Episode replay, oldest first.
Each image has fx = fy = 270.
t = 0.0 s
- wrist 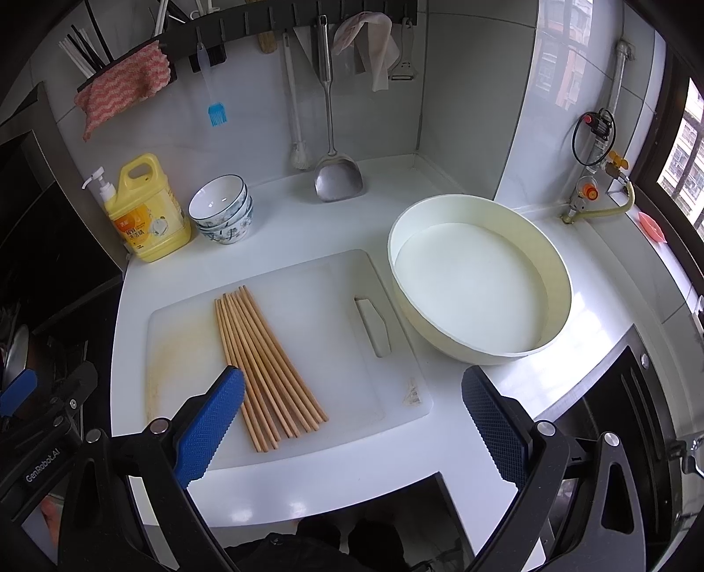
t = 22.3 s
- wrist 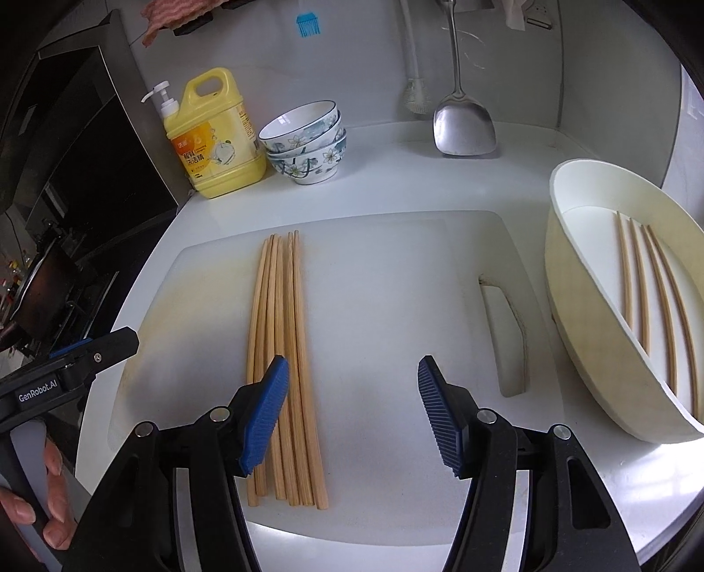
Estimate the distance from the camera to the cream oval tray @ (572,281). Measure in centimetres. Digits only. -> 12.2
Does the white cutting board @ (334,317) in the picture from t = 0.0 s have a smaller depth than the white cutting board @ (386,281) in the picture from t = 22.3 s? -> No.
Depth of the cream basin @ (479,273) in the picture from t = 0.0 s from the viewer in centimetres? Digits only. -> 38.7
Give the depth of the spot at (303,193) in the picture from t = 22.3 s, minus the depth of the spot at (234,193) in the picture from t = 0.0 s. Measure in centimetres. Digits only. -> -8.9
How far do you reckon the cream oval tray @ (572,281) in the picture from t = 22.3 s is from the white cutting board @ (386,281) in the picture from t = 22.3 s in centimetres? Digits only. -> 13.7
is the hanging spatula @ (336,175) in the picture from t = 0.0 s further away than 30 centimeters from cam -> Yes.
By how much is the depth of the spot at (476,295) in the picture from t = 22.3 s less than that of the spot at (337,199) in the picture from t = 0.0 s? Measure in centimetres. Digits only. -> 33.5
